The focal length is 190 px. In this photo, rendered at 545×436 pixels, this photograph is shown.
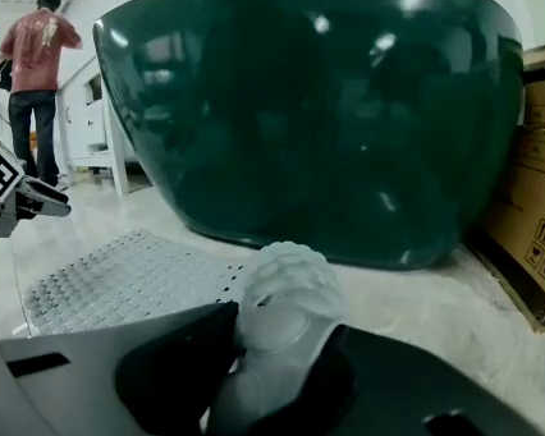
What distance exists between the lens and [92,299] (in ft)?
0.873

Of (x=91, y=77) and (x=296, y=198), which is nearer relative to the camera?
(x=296, y=198)

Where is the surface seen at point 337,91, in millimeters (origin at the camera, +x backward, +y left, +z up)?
(-257, -103, 189)

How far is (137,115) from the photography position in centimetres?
36.2

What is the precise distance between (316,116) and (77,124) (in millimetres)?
1403

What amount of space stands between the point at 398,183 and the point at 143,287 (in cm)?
51.3

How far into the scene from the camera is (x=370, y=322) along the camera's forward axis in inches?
11.92

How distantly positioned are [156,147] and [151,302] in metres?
0.351

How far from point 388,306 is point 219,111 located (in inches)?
19.02

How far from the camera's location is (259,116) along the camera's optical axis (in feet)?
1.002

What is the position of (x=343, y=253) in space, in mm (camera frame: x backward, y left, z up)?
(-426, -159, -80)

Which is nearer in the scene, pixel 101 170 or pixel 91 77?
pixel 91 77

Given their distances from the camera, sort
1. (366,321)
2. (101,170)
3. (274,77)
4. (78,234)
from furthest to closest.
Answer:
(101,170), (78,234), (366,321), (274,77)

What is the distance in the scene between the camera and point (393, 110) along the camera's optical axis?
25.2 centimetres

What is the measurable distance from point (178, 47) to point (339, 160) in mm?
362

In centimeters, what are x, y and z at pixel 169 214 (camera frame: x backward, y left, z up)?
(-64.0, 37.3, 1.1)

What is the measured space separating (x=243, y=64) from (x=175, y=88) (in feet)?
0.500

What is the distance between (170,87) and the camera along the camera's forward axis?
12.02 inches

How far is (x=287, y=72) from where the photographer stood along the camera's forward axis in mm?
256

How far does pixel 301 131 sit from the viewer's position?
0.303 meters

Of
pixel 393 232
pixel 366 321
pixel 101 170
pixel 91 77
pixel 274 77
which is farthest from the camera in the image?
pixel 101 170

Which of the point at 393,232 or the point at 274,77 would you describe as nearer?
the point at 274,77

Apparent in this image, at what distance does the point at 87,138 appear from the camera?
74.7cm
